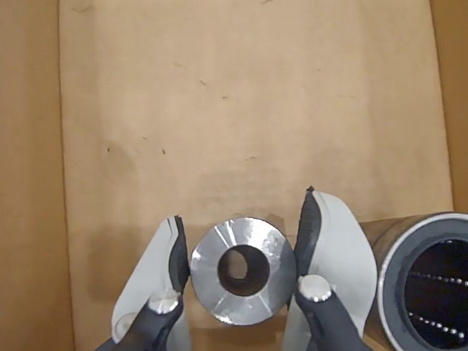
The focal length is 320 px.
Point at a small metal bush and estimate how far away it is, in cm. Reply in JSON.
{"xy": [213, 279], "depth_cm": 11.0}
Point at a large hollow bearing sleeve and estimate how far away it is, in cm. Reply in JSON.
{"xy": [453, 304], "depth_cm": 11.5}
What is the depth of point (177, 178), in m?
0.163
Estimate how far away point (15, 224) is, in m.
0.119
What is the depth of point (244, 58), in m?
0.167
